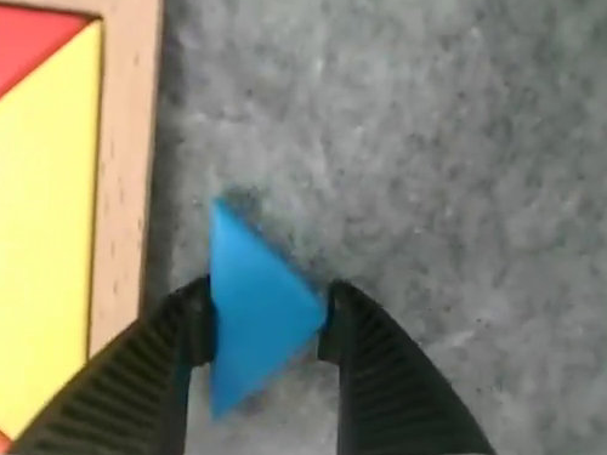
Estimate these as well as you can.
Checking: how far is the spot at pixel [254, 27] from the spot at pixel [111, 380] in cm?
7.0 cm
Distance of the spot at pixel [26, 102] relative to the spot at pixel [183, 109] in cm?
2.8 cm
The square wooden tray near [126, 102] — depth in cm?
9.9 cm
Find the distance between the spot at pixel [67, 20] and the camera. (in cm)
9.4 cm
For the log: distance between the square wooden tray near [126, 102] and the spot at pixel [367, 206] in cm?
5.3 cm
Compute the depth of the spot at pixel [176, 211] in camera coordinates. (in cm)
11.3 cm
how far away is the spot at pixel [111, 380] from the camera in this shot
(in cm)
9.2 cm
